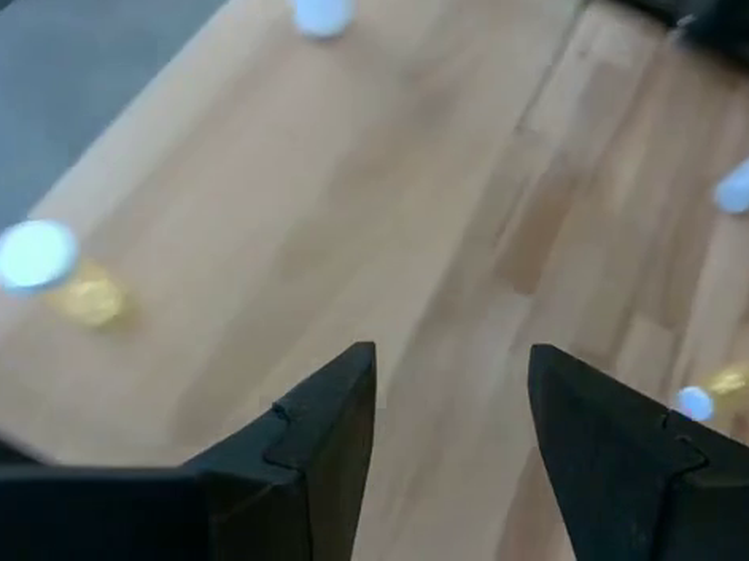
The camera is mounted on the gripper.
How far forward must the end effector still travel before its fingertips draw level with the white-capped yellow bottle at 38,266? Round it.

3 inches

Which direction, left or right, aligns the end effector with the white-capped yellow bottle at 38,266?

left

